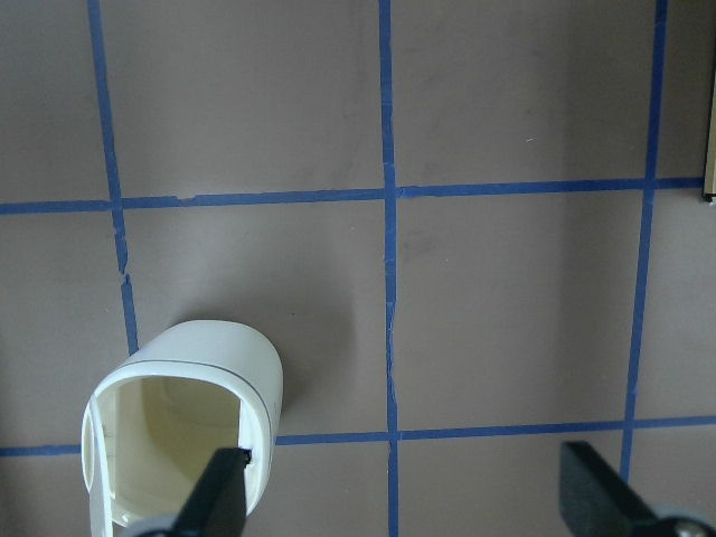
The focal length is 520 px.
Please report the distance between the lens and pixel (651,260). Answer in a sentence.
Measured from the camera, pixel (651,260) is 0.482 m away.
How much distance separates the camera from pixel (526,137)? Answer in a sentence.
Pixel (526,137) appears at a camera distance of 0.455 m.
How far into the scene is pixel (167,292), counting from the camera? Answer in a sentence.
Looking through the camera, pixel (167,292) is about 0.477 m away.
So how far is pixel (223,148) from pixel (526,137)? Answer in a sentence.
The 3D distance between pixel (223,148) and pixel (526,137) comes to 0.266 m.
